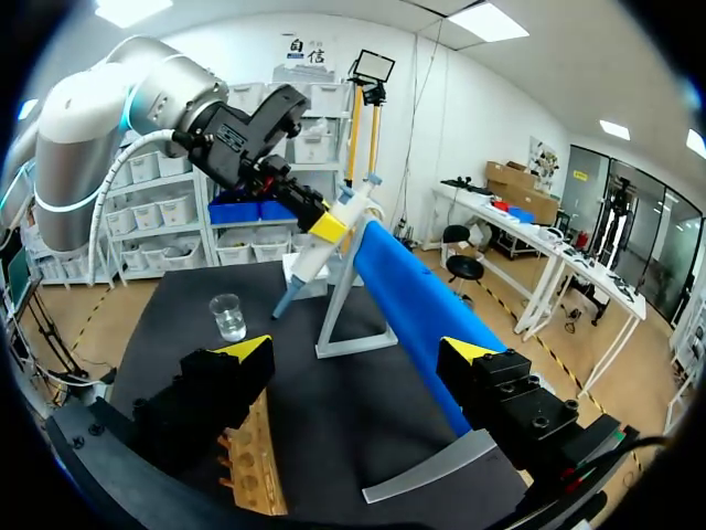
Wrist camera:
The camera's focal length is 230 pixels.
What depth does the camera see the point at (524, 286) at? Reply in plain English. The point at (524, 286) lies at roughly 2.12 m from the camera.
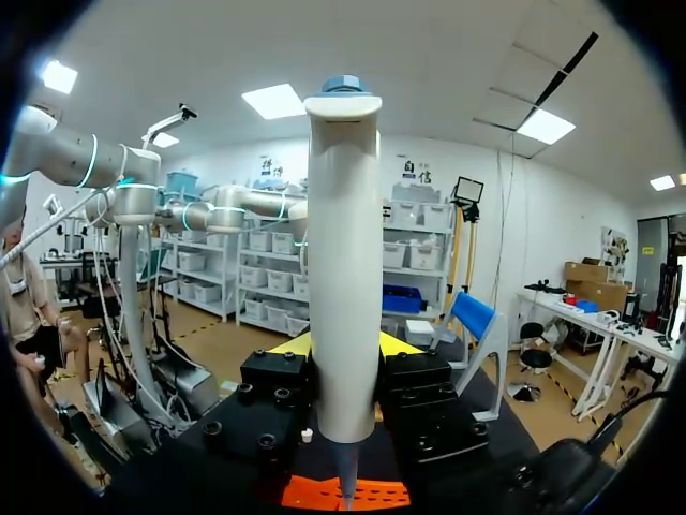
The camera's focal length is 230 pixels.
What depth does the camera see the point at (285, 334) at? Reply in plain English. The point at (285, 334) lies at roughly 2.51 m from the camera.
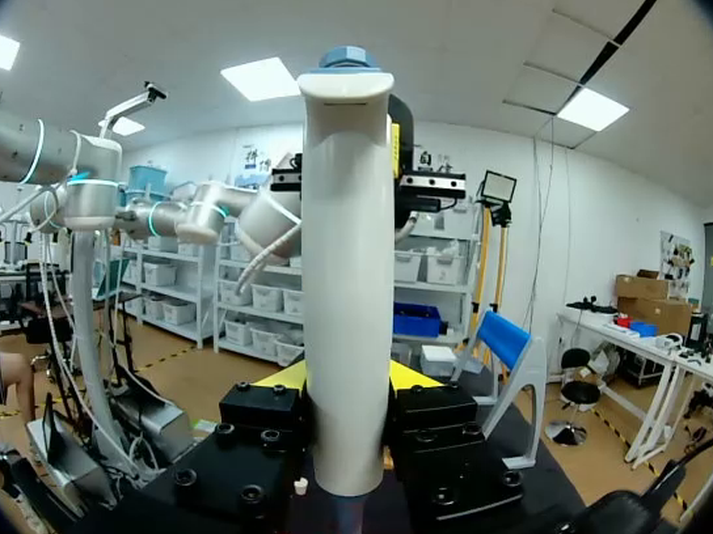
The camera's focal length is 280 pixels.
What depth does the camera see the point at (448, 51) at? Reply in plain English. The point at (448, 51) lies at roughly 1.45 m from the camera.
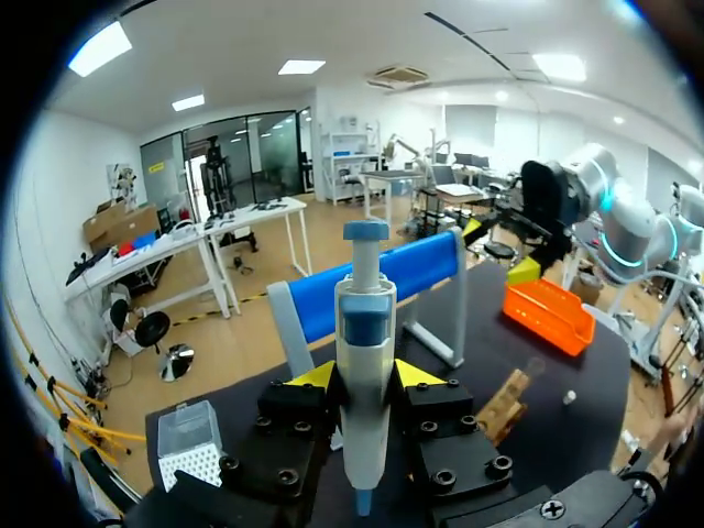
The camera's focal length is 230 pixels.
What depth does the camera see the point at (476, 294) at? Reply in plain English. The point at (476, 294) lies at roughly 0.64 m from the camera.
